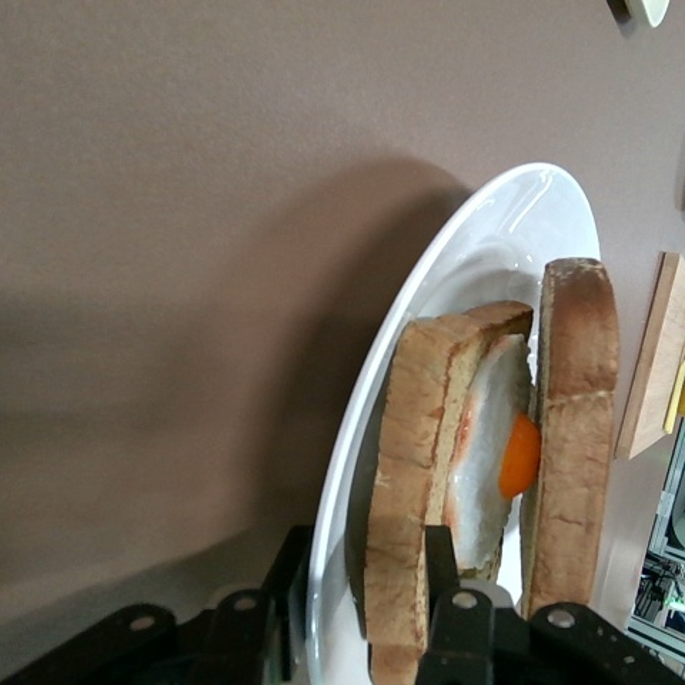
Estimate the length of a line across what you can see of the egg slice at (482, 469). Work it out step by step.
Actual size ~ 8.3 cm
Edge pixels: (466, 569), (506, 335)
Size in pixels = sqrt((506 - 466)**2 + (569 - 335)**2) = 237 px
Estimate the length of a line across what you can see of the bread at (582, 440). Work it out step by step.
Actual size ~ 2.0 cm
Edge pixels: (541, 436), (612, 443)
Size in pixels = sqrt((612 - 541)**2 + (443 - 436)**2) = 71 px
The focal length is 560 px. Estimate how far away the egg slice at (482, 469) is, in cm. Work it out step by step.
Distance = focal length * actual size / size in pixels = 560 * 8.3 / 237 = 19.6 cm
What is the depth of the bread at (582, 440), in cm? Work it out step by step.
Distance = focal length * actual size / size in pixels = 560 * 2.0 / 71 = 15.8 cm
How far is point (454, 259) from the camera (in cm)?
17.8
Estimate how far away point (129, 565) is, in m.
0.124
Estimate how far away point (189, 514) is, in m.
0.135
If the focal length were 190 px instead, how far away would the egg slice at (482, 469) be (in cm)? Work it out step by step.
Distance = focal length * actual size / size in pixels = 190 * 8.3 / 237 = 6.7 cm
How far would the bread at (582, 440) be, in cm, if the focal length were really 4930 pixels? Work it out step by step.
Distance = focal length * actual size / size in pixels = 4930 * 2.0 / 71 = 138.9 cm
